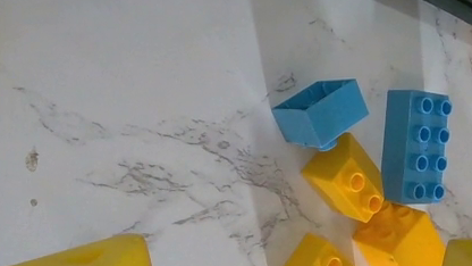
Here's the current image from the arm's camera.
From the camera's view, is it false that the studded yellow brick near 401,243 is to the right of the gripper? no
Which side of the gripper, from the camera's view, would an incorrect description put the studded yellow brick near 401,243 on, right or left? left
